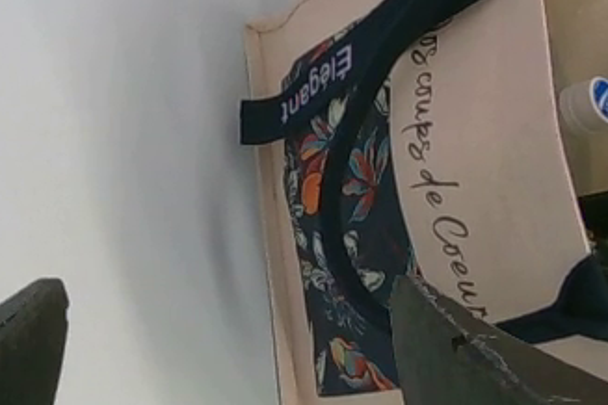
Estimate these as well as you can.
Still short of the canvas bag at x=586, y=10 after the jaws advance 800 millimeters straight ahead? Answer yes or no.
No
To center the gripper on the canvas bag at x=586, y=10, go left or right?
Right
